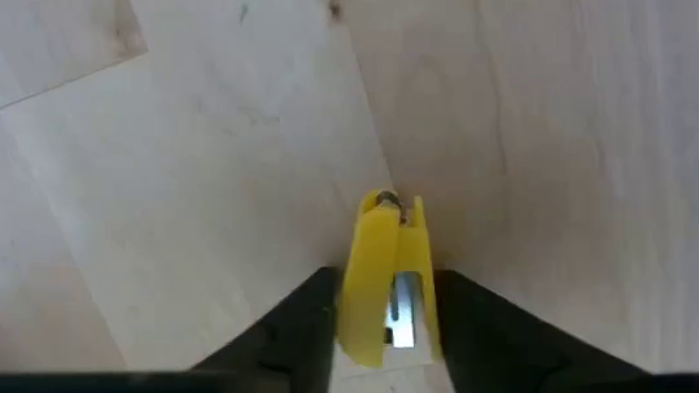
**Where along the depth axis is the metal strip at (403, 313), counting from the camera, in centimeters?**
9 centimeters.

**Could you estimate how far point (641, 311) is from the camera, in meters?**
0.10 meters.

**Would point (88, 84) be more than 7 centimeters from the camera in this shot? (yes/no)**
Yes.

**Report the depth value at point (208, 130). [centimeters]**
10 centimeters.

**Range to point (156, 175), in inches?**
4 inches.

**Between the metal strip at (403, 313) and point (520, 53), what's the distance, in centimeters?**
6 centimeters.

